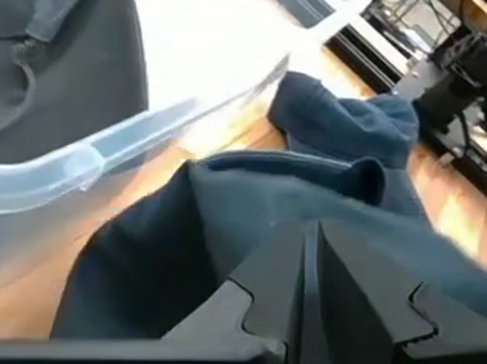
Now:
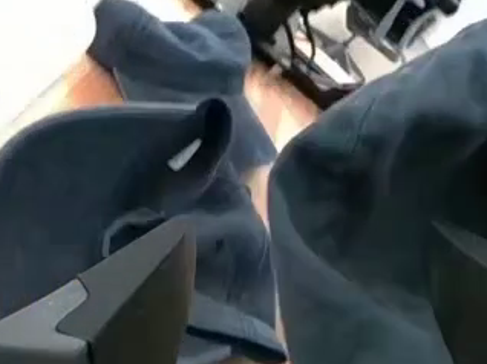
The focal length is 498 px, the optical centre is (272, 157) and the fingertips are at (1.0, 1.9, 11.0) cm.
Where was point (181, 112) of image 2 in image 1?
[338, 167]
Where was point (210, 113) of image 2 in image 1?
[365, 174]
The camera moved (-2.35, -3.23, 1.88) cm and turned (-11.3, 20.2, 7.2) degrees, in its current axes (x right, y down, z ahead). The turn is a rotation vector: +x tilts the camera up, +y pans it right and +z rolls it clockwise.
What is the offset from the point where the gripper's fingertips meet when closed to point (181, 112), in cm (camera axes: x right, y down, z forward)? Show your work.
In image 1: (338, 167)
Lens distortion: small
With the camera's turn undone = (338, 167) rotated by (11.3, -20.2, -7.2) degrees = (154, 69)
Parallax in y = 69 - 112 = -43 px
Pixels from centre = 69 - 157 = -88 px
Depth = (focal length · move down - pixels from centre · move ahead) / parallax = (498 · (-3.23) - (-88) · 1.88) / (-43) = (-1608.54 - (-165.44)) / (-43) = -1443.1 / (-43) = 33.6 cm
Right of the camera = (x - centre x) · depth / focal length = (181 - 272) · 33.6 / 498 = -6.1 cm
Down from the camera = (y - centre y) · depth / focal length = (112 - 157) · 33.6 / 498 = -3.0 cm
Offset = (right, down, depth) - fingertips = (-6.1, -3.0, 33.6) - (1.0, 1.9, 11.0) = (-7.1, -4.9, 22.6) cm
Between the fingers? no
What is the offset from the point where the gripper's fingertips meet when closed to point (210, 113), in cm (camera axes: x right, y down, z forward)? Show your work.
In image 1: (365, 174)
Lens distortion: small
With the camera's turn undone = (365, 174) rotated by (11.3, -20.2, -7.2) degrees = (183, 74)
Parallax in y = 74 - 113 = -39 px
Pixels from centre = 74 - 157 = -83 px
Depth = (focal length · move down - pixels from centre · move ahead) / parallax = (498 · (-3.23) - (-83) · 1.88) / (-39) = (-1608.54 - (-156.04)) / (-39) = -1452.5 / (-39) = 37.2 cm
Right of the camera = (x - centre x) · depth / focal length = (210 - 272) · 37.2 / 498 = -4.6 cm
Down from the camera = (y - centre y) · depth / focal length = (113 - 157) · 37.2 / 498 = -3.3 cm
Offset = (right, down, depth) - fingertips = (-4.6, -3.3, 37.2) - (1.0, 1.9, 11.0) = (-5.6, -5.2, 26.2) cm
Between the fingers? no
